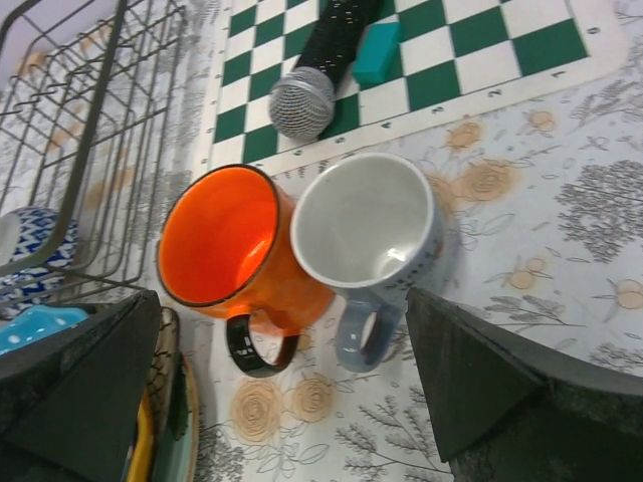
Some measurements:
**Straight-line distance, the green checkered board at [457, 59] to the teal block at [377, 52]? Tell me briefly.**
The distance is about 6 cm.

